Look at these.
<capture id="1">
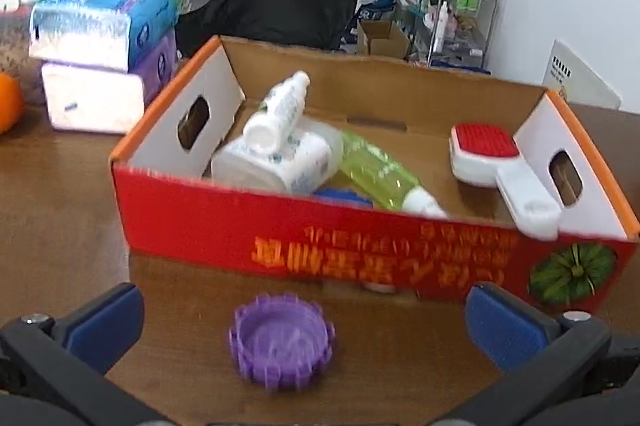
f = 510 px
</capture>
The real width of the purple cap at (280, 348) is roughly 5.5 cm.
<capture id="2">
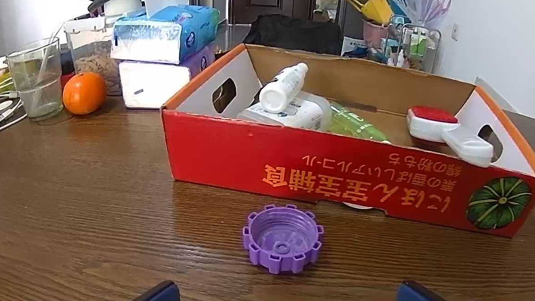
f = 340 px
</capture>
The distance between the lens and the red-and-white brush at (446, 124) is 30.8 cm.
